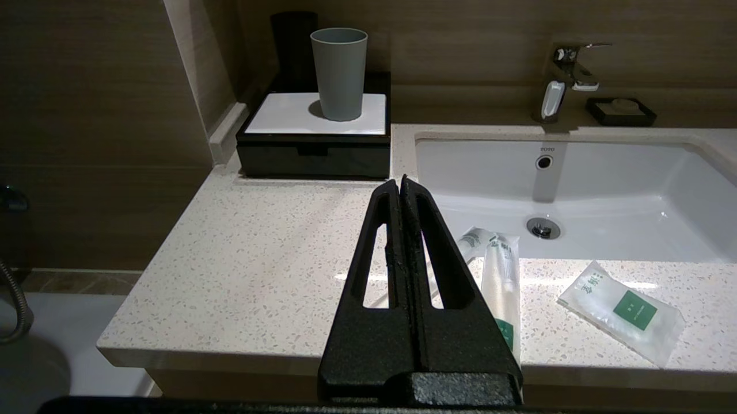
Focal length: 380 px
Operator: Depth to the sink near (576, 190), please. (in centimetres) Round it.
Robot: 70
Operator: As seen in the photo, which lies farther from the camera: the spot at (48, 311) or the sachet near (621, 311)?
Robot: spot at (48, 311)
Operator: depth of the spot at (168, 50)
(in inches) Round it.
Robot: 18
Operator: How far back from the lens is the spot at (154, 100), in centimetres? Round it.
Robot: 51
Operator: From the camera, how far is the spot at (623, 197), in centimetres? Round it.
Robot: 69
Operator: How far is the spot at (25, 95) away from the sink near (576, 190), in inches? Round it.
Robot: 35
